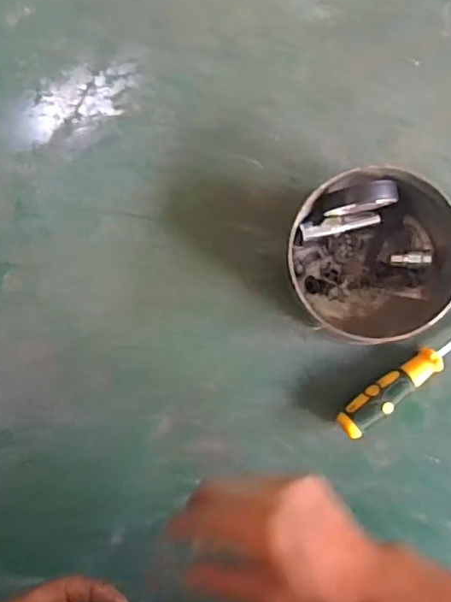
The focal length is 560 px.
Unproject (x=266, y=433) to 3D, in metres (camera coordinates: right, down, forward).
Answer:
(0.040, 0.130, 0.537)

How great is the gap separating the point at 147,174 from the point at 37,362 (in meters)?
0.22

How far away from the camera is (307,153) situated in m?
0.57

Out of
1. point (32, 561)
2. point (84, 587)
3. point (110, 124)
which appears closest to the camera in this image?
point (84, 587)

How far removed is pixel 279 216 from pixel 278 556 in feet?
1.10

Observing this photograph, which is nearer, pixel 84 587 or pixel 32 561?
pixel 84 587

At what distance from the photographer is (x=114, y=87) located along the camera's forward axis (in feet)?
1.94

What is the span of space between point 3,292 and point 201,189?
8.84 inches

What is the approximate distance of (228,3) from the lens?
0.60 meters

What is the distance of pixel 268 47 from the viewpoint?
59.4 cm

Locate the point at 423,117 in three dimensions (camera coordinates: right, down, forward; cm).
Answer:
(19.8, -18.2, 57.4)

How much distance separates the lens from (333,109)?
579 millimetres

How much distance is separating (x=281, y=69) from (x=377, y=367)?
1.039 feet

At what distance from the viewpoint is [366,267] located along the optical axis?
1.797 feet

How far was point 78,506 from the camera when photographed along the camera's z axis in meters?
0.54

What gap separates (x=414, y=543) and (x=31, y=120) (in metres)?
0.57

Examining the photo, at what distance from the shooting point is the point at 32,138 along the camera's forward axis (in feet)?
1.92

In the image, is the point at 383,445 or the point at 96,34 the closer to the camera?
the point at 383,445

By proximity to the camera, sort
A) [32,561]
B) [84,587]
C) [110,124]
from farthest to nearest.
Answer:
[110,124] → [32,561] → [84,587]

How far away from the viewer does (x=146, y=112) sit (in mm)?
587

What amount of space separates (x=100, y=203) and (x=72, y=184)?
0.04 m

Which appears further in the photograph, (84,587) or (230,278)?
(230,278)

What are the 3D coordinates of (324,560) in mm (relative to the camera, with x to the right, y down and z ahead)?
(60, 159, 333)
